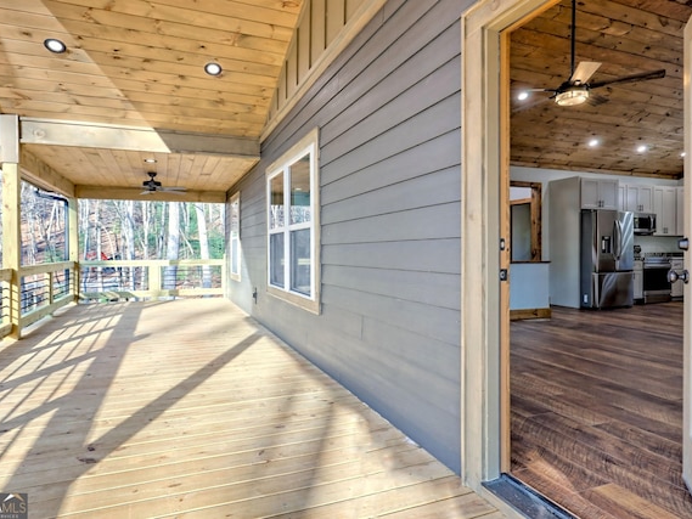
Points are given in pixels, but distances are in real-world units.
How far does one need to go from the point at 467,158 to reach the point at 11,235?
5.10 metres

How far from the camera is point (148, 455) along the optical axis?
2.02 m

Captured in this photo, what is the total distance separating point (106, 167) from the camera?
627 centimetres

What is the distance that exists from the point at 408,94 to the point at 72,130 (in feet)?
14.6

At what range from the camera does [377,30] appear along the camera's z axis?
2.57m

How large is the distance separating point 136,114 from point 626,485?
5.44 meters

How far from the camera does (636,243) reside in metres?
8.12

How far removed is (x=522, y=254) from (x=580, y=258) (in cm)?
103

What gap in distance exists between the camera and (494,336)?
67.1 inches

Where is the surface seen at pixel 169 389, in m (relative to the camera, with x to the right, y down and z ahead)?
(-1.31, 0.96, 3.04)

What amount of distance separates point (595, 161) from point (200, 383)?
25.3 feet

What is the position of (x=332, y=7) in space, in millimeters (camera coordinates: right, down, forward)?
(-103, -1921, 3157)

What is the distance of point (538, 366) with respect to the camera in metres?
3.54

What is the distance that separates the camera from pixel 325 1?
3287 millimetres

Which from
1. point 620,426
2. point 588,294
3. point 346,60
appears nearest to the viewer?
point 620,426

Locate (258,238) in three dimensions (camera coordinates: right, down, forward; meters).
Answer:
(-1.25, -0.29, 5.88)

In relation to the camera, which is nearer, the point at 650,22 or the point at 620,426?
the point at 620,426

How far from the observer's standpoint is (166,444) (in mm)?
2149

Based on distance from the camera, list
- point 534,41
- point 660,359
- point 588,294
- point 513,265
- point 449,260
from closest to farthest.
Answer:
point 449,260, point 660,359, point 534,41, point 513,265, point 588,294

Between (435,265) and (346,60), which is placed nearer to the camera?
(435,265)

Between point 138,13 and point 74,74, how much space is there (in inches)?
42.9

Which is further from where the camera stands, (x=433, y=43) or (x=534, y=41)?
(x=534, y=41)

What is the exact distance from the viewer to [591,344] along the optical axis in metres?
4.40
